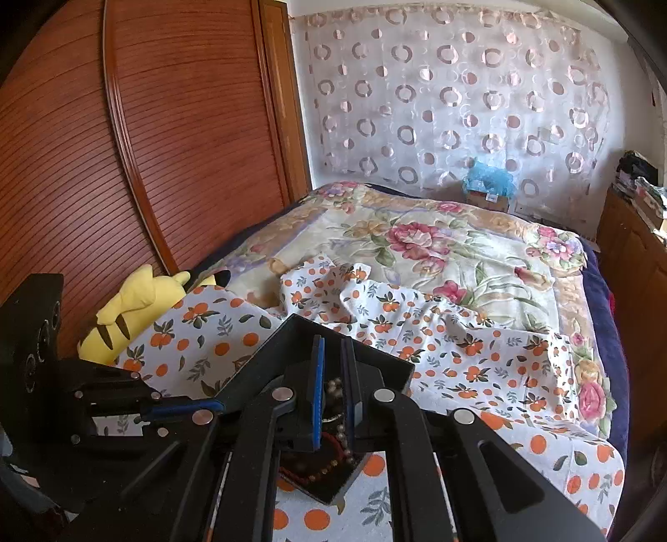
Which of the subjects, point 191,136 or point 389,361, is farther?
point 191,136

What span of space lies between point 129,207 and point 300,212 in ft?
2.385

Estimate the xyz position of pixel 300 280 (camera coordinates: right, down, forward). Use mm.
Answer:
(-90, -1, 720)

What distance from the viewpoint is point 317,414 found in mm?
74

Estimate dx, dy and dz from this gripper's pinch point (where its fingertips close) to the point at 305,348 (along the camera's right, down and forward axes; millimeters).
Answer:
(-28, 31, 122)

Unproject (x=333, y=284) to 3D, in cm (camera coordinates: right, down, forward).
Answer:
(0.3, 0.8, 74.1)

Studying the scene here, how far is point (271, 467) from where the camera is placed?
0.053 metres

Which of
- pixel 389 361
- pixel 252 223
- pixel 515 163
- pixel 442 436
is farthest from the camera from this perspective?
pixel 515 163

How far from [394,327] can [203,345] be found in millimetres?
459

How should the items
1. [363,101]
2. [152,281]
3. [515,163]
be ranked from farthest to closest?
[363,101] → [515,163] → [152,281]

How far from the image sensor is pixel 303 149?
6.547ft

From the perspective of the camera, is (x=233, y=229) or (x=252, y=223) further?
(x=252, y=223)

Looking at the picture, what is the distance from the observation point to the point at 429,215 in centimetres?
106.5

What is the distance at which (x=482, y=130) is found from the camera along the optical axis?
4.241 ft

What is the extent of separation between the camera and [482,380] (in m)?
0.451

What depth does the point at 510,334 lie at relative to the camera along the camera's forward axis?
48.1 centimetres

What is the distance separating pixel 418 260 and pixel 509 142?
4.313ft

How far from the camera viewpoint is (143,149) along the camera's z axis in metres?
0.573

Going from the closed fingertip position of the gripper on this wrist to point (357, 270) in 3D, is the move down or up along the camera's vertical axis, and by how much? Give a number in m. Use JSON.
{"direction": "up", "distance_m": 0.065}

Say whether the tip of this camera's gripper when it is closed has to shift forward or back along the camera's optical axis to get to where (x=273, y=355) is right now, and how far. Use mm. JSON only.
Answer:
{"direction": "forward", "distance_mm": 104}

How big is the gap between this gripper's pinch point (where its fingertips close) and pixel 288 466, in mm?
128

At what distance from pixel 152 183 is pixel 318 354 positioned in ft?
2.875

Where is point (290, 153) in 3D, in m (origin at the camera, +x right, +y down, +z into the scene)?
(-0.214, -0.651, 1.179)

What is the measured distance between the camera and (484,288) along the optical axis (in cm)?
69.0

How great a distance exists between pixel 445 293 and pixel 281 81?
6.220 ft

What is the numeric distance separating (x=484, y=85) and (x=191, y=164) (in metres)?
1.741

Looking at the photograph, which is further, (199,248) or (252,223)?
(252,223)
